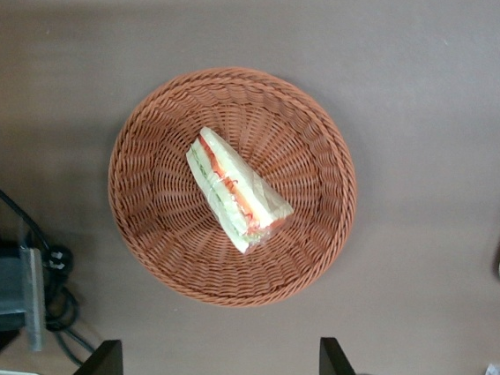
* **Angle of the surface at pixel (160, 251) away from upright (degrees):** 32
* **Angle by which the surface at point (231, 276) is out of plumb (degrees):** 31
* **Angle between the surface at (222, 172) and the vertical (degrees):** 48
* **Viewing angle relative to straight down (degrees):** 16
